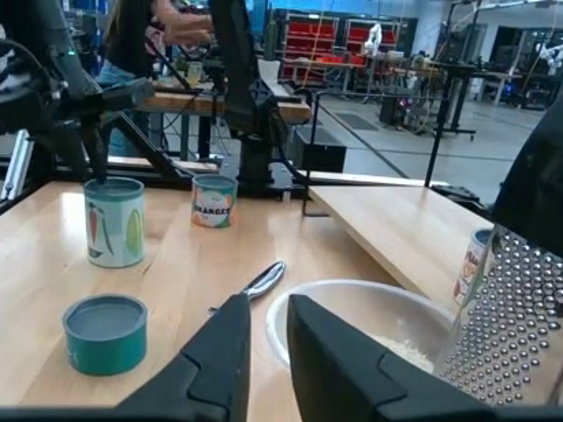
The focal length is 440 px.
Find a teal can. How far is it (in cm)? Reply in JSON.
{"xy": [112, 197], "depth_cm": 45.6}
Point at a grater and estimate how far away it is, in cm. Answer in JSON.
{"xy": [558, 342], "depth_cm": 17.1}
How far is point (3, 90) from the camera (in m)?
0.41
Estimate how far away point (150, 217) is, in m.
0.63
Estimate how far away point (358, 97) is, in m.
3.97
